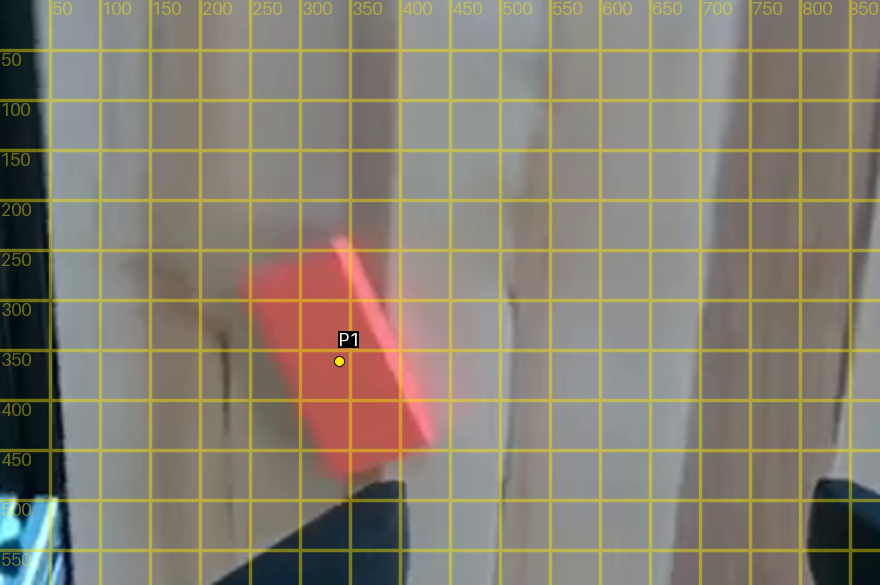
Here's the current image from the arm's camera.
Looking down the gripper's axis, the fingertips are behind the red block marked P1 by 12.8 centimetres.
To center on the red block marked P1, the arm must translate left.
